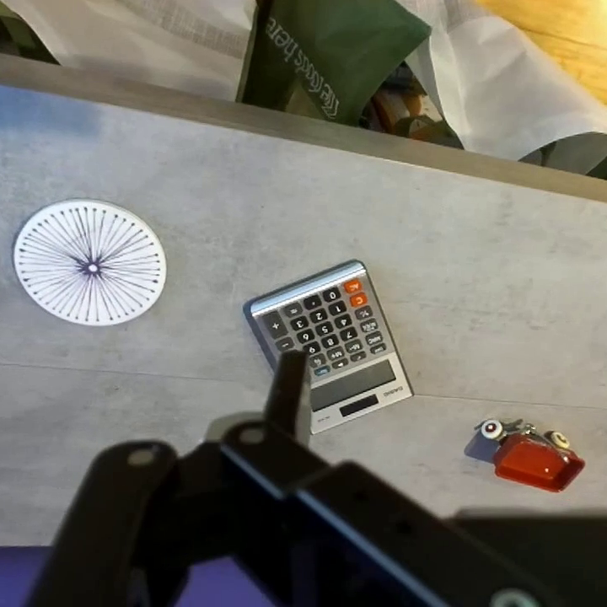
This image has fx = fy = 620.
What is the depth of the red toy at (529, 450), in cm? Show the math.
Real span ~ 6.1 cm
Opposite edges: (520, 483), (536, 430)
Span in the image = sqrt((536 - 520)**2 + (483 - 430)**2) = 55 px
Depth = focal length * real span / span in the image = 620 * 6.1 / 55 = 68.8 cm
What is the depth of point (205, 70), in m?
0.776
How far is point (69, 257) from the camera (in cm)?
45.1
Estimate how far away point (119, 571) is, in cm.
8.3
